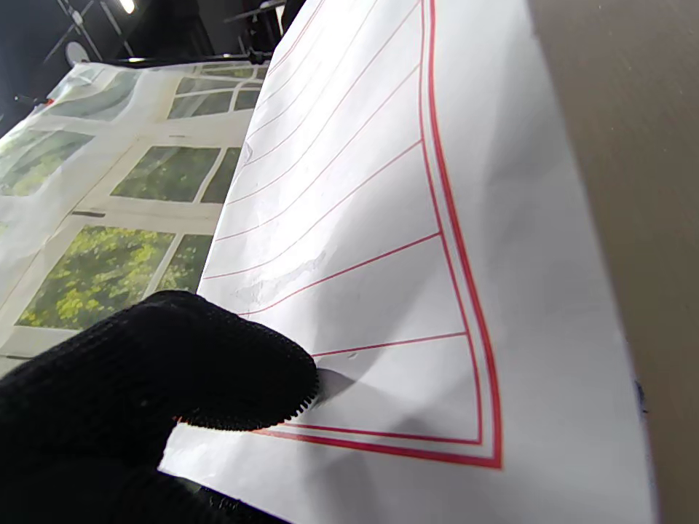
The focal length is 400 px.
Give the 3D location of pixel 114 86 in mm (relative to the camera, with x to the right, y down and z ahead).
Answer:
(-644, -479, 1062)

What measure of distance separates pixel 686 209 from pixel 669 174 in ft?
0.123

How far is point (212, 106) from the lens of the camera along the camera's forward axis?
956mm

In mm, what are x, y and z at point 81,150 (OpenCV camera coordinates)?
(-605, -252, 863)

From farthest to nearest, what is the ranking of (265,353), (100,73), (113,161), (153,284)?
(100,73), (113,161), (153,284), (265,353)

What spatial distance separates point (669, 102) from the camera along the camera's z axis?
0.360 metres

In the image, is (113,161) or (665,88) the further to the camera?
(113,161)

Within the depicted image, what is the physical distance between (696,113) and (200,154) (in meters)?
0.773

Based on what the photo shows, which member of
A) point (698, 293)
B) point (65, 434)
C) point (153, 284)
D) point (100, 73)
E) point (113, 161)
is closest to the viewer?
point (65, 434)

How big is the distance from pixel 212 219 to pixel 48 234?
0.306 meters

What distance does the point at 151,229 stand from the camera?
682mm

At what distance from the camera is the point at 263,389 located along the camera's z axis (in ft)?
0.269

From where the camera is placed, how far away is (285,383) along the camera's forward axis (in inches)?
3.43

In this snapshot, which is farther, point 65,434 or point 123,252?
point 123,252

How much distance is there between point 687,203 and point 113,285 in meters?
0.700

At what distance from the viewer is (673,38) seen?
0.355 m

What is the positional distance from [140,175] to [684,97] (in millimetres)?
825

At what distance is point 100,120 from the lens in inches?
37.34

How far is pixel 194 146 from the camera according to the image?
33.35 inches

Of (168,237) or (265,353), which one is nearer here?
(265,353)

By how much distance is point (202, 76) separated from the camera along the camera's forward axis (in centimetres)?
106.3

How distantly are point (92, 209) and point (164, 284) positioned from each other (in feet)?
0.880

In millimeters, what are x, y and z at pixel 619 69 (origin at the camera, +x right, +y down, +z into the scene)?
(271, -193, 426)
